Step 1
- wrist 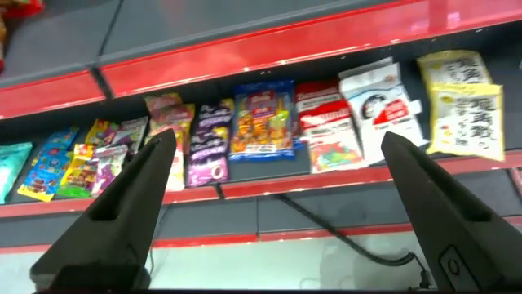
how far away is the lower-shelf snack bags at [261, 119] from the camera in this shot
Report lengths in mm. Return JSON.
{"estimate_mm": 698}
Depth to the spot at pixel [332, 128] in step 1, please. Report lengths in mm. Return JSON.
{"estimate_mm": 632}
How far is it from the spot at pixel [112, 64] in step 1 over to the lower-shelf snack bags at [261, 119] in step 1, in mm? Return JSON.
{"estimate_mm": 420}
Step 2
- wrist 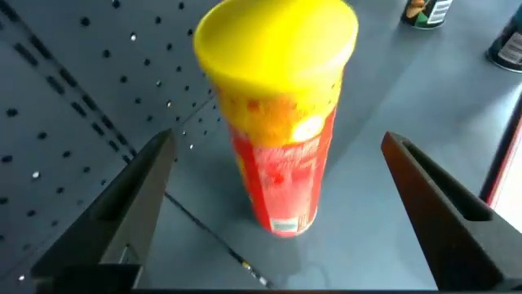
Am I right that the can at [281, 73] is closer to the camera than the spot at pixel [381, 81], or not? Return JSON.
{"estimate": true}
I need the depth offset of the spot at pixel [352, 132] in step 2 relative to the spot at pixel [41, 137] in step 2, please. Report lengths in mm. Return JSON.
{"estimate_mm": 129}
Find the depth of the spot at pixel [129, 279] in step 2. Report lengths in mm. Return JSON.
{"estimate_mm": 63}
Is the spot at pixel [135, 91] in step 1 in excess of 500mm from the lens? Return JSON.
{"estimate": false}
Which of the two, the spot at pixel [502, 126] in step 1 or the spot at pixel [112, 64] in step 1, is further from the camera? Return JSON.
{"estimate": "spot at pixel [502, 126] in step 1"}
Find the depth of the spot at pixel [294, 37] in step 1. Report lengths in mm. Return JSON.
{"estimate_mm": 281}
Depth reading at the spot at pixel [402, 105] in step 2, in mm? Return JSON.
{"estimate_mm": 352}
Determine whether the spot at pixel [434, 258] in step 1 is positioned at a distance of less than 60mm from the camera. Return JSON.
{"estimate": false}
